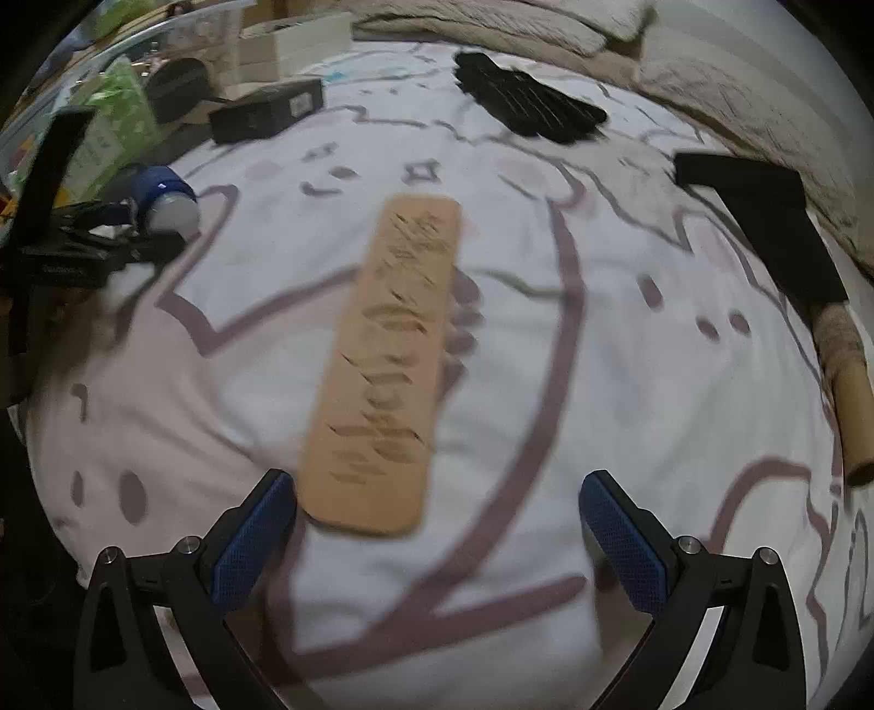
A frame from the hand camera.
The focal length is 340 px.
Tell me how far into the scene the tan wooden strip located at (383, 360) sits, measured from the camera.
5.1 inches
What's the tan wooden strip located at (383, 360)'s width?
1.8 inches
